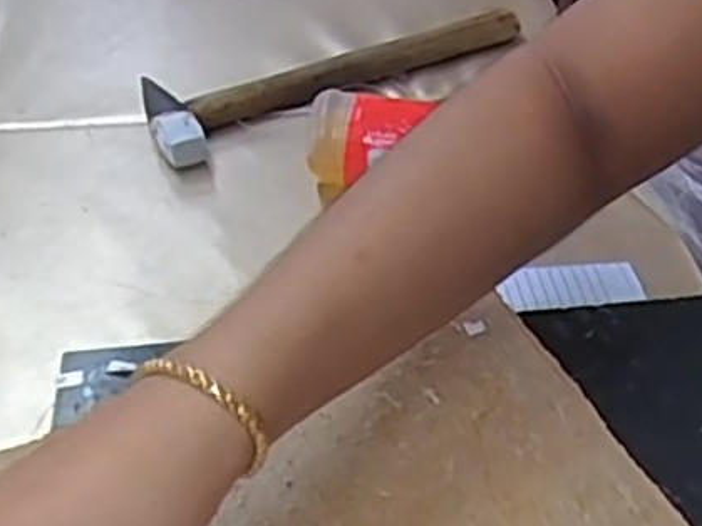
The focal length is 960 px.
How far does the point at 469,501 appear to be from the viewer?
35.5 cm

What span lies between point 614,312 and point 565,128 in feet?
0.338

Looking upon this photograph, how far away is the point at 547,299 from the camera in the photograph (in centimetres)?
47.2

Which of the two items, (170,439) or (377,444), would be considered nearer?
(170,439)

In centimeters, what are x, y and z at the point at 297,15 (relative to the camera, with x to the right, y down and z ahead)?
(-3.9, -18.1, 69.0)

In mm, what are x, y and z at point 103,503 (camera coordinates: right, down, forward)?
(-63, 61, 257)

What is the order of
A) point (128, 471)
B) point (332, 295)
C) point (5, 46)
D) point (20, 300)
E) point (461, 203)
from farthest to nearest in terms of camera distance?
point (5, 46) → point (20, 300) → point (461, 203) → point (332, 295) → point (128, 471)

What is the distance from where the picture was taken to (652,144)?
0.360 m

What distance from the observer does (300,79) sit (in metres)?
0.575

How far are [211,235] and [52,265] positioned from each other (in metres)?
0.079

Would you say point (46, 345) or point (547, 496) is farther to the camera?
point (46, 345)

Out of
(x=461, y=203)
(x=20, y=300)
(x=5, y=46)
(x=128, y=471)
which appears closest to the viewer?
(x=128, y=471)

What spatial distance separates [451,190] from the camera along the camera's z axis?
333 mm

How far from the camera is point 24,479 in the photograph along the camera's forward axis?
26.5cm

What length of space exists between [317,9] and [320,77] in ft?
0.446

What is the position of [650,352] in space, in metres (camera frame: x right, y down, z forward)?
(0.129, 0.038, 0.409)

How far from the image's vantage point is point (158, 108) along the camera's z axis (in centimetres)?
54.2

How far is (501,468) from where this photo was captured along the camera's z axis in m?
0.365

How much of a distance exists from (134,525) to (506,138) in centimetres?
18.4

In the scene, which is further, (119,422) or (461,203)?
(461,203)

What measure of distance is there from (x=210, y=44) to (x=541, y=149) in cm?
36.4

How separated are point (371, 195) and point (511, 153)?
5.8 cm

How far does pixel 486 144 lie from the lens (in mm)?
344
